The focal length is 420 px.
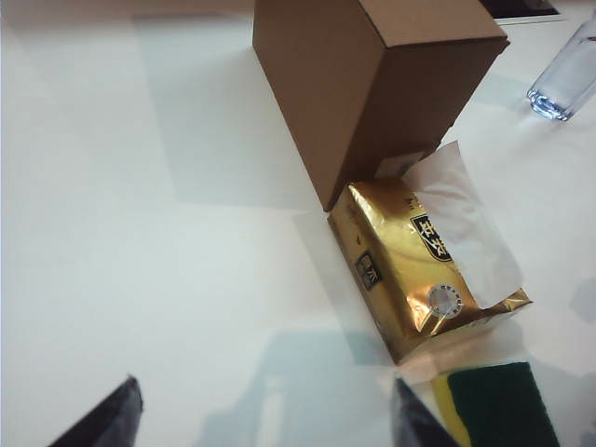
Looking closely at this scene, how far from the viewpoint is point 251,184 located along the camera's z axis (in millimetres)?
388

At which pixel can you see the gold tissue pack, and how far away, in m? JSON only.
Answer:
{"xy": [410, 270], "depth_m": 0.302}

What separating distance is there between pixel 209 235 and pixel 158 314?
76 millimetres

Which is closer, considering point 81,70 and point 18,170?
point 18,170

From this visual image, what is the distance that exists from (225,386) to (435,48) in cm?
25.8

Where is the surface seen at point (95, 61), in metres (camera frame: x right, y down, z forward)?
(-0.213, -0.165, 0.430)

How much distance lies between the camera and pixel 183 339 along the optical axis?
0.30 m

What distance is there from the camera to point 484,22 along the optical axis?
0.27m

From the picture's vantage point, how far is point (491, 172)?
1.500ft

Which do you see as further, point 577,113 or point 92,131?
point 577,113

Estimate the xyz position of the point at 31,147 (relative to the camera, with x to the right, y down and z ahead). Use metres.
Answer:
(-0.235, -0.066, 0.363)

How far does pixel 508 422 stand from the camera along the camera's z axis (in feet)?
0.95

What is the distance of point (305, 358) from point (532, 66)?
52.0 cm

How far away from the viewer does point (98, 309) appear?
0.30 m

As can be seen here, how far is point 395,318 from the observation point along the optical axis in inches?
11.95

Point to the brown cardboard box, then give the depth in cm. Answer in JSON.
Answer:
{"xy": [372, 84], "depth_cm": 26.4}

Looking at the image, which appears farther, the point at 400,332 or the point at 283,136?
the point at 283,136

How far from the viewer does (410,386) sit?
1.042 feet

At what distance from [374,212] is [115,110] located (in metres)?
0.27
